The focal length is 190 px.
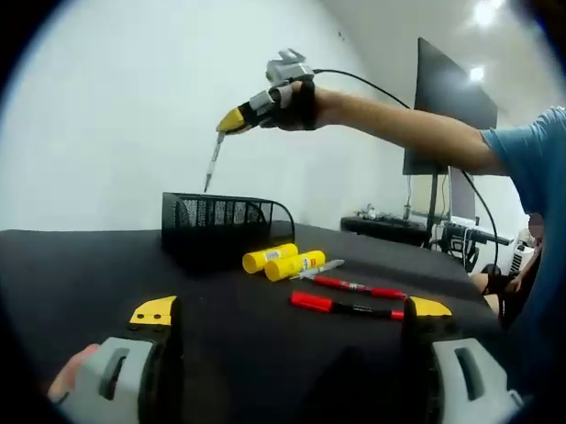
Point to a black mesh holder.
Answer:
[217, 228]

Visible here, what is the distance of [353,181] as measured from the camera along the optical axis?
4.615 ft

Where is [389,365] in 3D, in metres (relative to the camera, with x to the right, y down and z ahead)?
(0.080, 0.118, 0.096)

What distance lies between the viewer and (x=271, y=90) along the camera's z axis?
25.1cm

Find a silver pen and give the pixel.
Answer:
(213, 161)

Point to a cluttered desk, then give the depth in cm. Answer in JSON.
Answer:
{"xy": [405, 228], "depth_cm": 111.9}

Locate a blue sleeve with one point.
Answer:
(534, 178)

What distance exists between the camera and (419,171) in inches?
39.31

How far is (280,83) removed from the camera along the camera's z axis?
10.47 inches

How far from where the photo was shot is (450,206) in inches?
18.16

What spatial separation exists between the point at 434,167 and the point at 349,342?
3.878 feet

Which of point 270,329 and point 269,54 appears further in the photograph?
point 269,54

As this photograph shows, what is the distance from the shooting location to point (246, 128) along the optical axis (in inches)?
11.66

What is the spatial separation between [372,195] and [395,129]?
1804 mm

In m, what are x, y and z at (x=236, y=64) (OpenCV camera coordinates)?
(-0.165, -0.500, 0.506)

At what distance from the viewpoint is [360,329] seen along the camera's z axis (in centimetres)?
15.1

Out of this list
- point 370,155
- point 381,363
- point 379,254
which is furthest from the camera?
point 370,155

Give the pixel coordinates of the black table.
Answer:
[94,270]

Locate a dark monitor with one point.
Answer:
(443, 83)

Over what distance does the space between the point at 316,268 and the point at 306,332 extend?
151mm

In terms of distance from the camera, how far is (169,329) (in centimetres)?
6.7

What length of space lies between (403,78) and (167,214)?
8.575 ft

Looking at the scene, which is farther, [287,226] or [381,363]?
[287,226]
